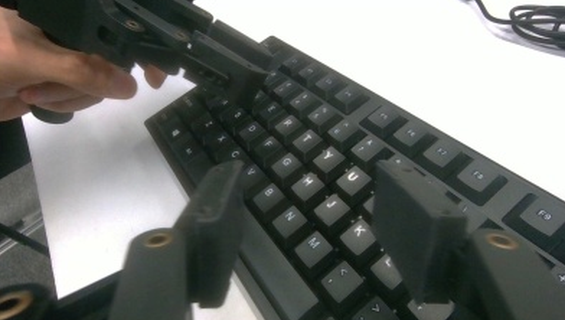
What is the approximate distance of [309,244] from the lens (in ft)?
0.475

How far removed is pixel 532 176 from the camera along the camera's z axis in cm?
16.1

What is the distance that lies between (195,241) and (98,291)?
0.021 m

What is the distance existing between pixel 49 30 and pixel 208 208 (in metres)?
0.130

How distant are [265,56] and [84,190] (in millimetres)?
168

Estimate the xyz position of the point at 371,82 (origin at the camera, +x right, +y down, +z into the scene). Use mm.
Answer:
(65, -57, 230)

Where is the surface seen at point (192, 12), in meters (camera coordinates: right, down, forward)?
(-0.054, -0.088, 0.187)

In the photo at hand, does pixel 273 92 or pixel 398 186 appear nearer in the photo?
pixel 398 186

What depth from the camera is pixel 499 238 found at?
0.218 feet

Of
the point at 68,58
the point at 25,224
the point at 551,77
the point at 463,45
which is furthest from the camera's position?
the point at 25,224

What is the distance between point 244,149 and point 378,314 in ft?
0.393

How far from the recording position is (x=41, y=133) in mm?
291

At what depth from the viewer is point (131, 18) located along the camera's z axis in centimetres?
14.4

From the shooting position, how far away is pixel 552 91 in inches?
7.44

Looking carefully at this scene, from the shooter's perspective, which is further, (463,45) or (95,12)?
(463,45)

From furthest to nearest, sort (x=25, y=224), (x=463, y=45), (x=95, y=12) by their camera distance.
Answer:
(x=25, y=224), (x=463, y=45), (x=95, y=12)

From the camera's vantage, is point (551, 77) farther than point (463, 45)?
No

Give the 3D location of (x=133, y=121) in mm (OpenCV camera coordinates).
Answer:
(-128, -33, 268)

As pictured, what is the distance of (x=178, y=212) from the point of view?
19.9cm

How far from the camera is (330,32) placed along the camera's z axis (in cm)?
28.1

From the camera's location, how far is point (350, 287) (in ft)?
0.423

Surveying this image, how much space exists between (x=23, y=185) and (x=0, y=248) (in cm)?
26.3

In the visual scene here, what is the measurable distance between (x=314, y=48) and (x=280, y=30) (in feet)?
0.166
